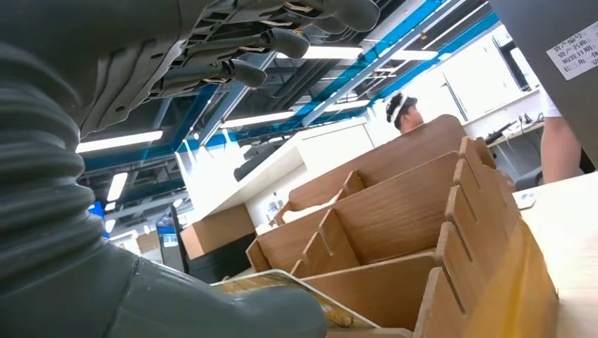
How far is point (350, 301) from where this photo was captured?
0.152 meters

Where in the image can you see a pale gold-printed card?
(281, 280)
